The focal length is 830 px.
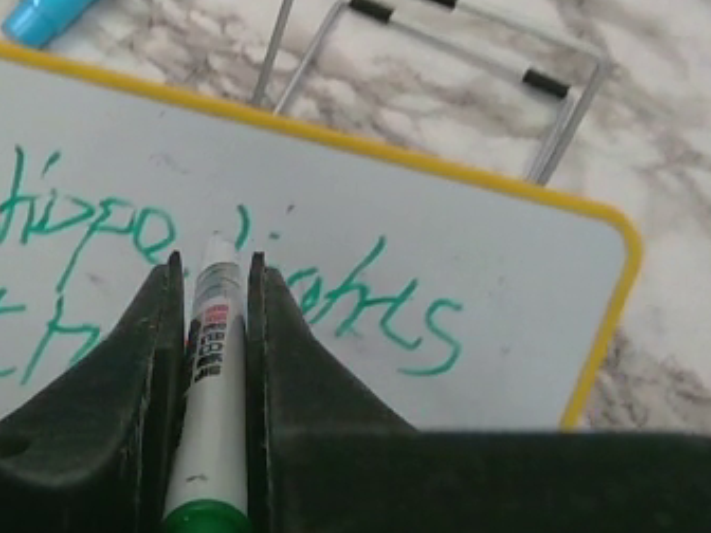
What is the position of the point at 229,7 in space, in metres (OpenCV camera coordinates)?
(-0.078, -0.161, 0.500)

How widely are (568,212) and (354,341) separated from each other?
0.312ft

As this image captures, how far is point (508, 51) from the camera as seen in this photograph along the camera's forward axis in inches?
19.92

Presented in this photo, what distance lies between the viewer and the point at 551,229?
0.322 metres

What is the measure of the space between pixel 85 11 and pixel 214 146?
0.798 ft

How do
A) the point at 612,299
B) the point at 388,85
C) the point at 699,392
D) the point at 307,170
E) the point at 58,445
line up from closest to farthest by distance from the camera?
the point at 58,445, the point at 307,170, the point at 612,299, the point at 699,392, the point at 388,85

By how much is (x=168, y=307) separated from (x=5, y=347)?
23.1cm

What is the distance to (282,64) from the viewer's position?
49.0cm

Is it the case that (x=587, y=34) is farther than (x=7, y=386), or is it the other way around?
(x=587, y=34)

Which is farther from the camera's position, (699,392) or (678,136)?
(678,136)

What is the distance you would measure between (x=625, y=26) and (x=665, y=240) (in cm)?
14.0

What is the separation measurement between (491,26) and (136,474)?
0.476 meters

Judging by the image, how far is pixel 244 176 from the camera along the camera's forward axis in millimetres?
312

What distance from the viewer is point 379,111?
48.5 centimetres

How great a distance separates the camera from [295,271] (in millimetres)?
325

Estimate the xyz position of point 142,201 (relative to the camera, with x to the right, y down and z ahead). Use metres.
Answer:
(-0.082, -0.025, 0.312)

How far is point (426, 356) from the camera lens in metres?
0.337

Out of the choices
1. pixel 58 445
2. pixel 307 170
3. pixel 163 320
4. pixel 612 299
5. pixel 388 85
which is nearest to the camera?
pixel 58 445

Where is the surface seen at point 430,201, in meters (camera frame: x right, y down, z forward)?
(0.028, -0.025, 0.318)

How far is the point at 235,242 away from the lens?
0.319 meters

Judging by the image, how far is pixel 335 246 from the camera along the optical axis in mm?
323

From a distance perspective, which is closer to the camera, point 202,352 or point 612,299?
point 202,352

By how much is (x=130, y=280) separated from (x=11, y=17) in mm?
231
